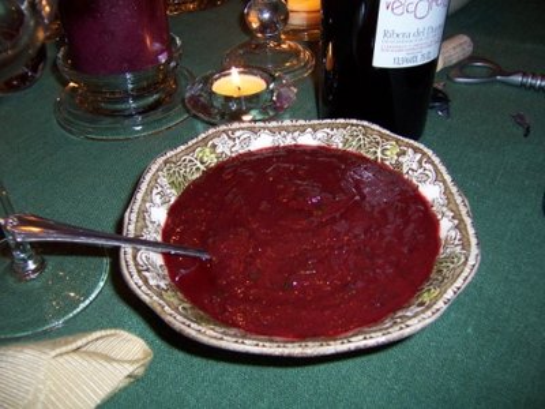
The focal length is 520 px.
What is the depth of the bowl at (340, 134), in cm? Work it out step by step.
Opposite edges: (119, 249), (479, 249)
Real size ≈ 17.8 cm
Apparent size = 479 − 119 = 360 px
Distance = focal length × real size ÷ apparent size = 520 × 17.8 ÷ 360 = 25.7 cm
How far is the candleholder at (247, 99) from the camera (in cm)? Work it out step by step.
Opposite edges: (184, 99), (296, 89)
Real size ≈ 8.5 cm
Apparent size = √((296 − 184)² + (99 − 89)²) = 112 px
Distance = focal length × real size ÷ apparent size = 520 × 8.5 ÷ 112 = 39.5 cm
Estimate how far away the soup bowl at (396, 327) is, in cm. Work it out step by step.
Opposite edges: (118, 251), (480, 251)
Real size ≈ 17.9 cm
Apparent size = 480 − 118 = 362 px
Distance = focal length × real size ÷ apparent size = 520 × 17.9 ÷ 362 = 25.7 cm
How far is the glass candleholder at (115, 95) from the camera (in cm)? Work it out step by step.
Opposite edges: (59, 74), (192, 75)
Real size ≈ 10.6 cm
Apparent size = √((192 − 59)² + (75 − 74)²) = 133 px
Distance = focal length × real size ÷ apparent size = 520 × 10.6 ÷ 133 = 41.4 cm
